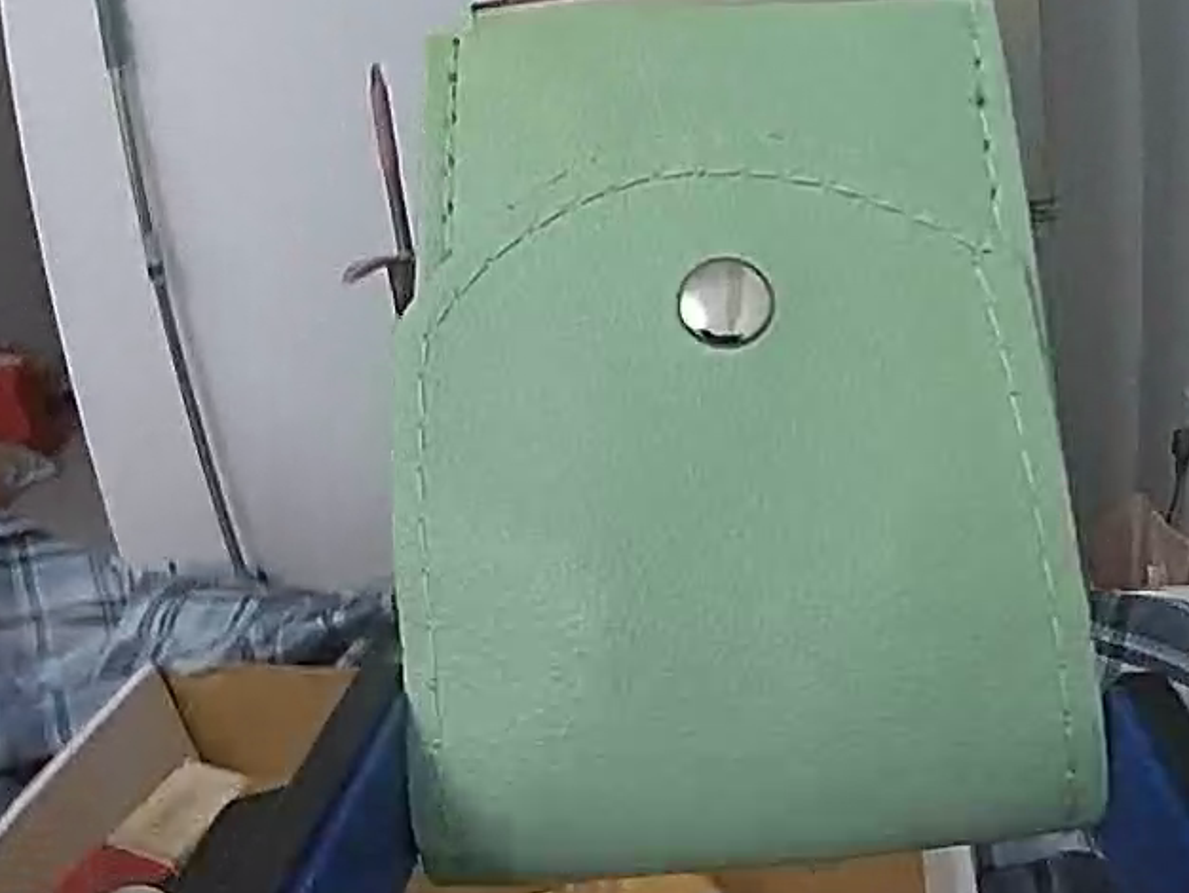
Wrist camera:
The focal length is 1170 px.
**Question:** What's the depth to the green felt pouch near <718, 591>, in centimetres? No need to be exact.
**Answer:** 11cm

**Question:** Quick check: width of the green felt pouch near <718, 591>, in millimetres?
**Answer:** 68mm

